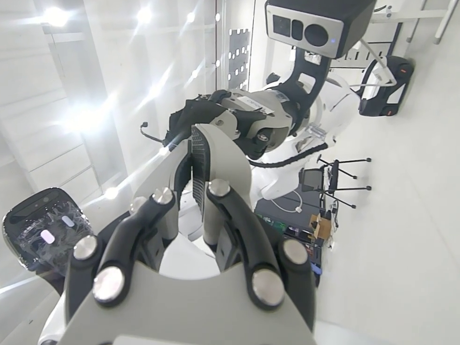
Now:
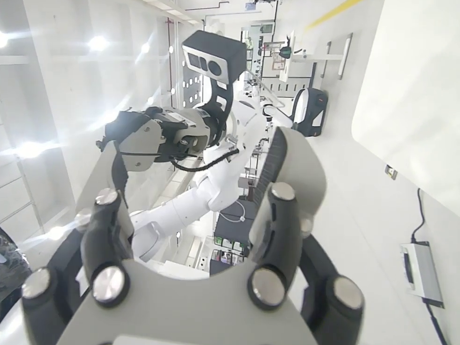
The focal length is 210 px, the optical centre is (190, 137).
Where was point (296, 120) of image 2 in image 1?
[366, 96]
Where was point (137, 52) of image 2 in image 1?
[182, 21]
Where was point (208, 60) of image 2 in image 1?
[306, 24]
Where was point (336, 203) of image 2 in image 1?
[407, 196]
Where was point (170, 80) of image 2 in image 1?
[215, 51]
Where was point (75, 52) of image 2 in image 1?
[124, 26]
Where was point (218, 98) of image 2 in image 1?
[301, 76]
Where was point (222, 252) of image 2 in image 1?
hidden
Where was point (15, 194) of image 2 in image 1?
[79, 159]
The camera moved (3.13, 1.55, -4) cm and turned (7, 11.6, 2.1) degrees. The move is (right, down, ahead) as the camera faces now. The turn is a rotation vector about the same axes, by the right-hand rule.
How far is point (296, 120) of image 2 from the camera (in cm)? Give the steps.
Match in image 1: (366, 96)
Lens distortion: small
Corrected for the turn = (366, 96) rotated by (-7, -11.6, -2.1) degrees = (300, 121)
Parallax in x = 300 − 296 = 4 px, too small to triangulate
Estimated depth ≈ 290.8 cm
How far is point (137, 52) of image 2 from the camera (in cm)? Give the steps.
Match in image 1: (182, 21)
Lens distortion: small
Corrected for the turn = (182, 21) rotated by (-7, -11.6, -2.1) degrees = (136, 51)
Parallax in x = 136 − 137 = -1 px, too small to triangulate
Estimated depth ≈ 676.7 cm
